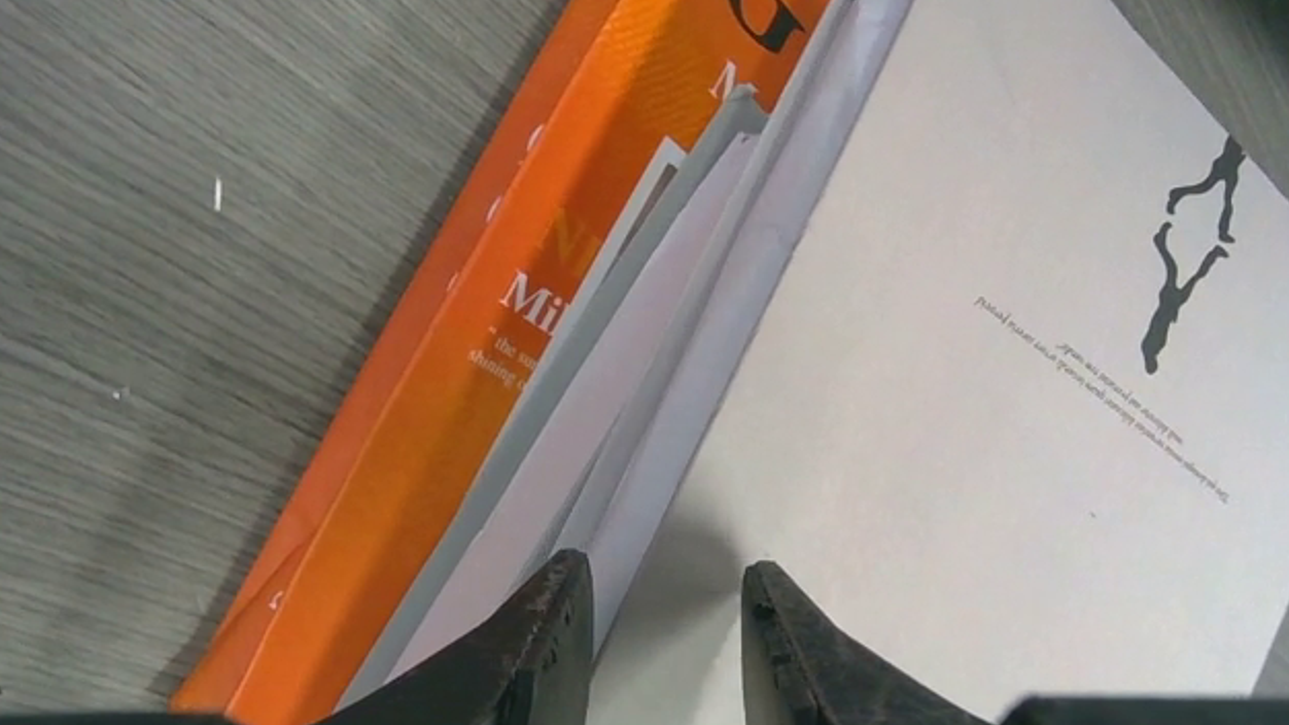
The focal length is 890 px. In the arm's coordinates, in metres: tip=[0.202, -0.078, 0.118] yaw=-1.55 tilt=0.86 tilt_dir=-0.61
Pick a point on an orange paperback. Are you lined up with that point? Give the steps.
Orange paperback: at (674, 31)
Where the gripper would land if lowered vertically: (662, 571)
Gap right in the picture ≈ 0.052 m
Gap up in the picture ≈ 0.106 m
Picture right, in the arm's axes = (cos(yaw), sin(yaw)) = (cos(-1.55), sin(-1.55)) = (0.021, -1.000)
Picture up, in the arm's axes = (-sin(yaw), cos(yaw)) = (1.000, 0.021)
Move = gap right · picture right + gap up · picture up = 0.052 · (0.021, -1.000) + 0.106 · (1.000, 0.021) = (0.107, -0.050) m
New position = tip + move = (0.202, -0.078) + (0.107, -0.050) = (0.309, -0.128) m
Distance to move = √(0.107² + (-0.050)²) = 0.118 m
Lined up (within 0.02 m)? 0.118 ≥ 0.02, so no
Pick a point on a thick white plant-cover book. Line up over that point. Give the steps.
Thick white plant-cover book: at (1026, 450)
Where the gripper would land if lowered vertically: (662, 571)
Gap right in the picture ≈ 0.084 m
Gap up in the picture ≈ 0.013 m
Picture right, in the arm's axes = (cos(yaw), sin(yaw)) = (cos(-1.55), sin(-1.55)) = (0.021, -1.000)
Picture up, in the arm's axes = (-sin(yaw), cos(yaw)) = (1.000, 0.021)
Move = gap right · picture right + gap up · picture up = 0.084 · (0.021, -1.000) + 0.013 · (1.000, 0.021) = (0.015, -0.084) m
New position = tip + move = (0.202, -0.078) + (0.015, -0.084) = (0.217, -0.162) m
Distance to move = √(0.015² + (-0.084)²) = 0.085 m
Lined up before moving (within 0.02 m)? 0.085 ≥ 0.02, so no
